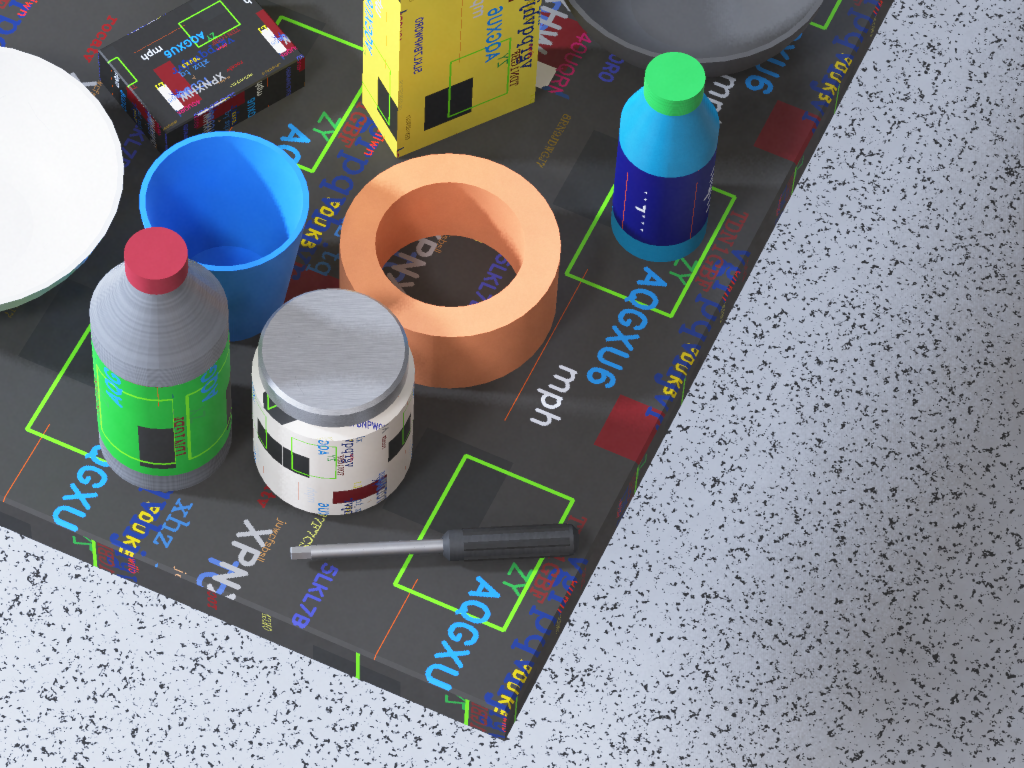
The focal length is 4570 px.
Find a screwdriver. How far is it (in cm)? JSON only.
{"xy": [464, 544], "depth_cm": 225.2}
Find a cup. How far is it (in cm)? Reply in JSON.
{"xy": [232, 217], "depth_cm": 233.8}
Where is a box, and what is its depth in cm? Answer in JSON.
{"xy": [201, 69], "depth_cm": 238.5}
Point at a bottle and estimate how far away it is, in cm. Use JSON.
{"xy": [161, 365], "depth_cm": 218.3}
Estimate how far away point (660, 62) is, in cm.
227.2
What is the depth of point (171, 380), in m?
2.193
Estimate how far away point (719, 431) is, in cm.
317.2
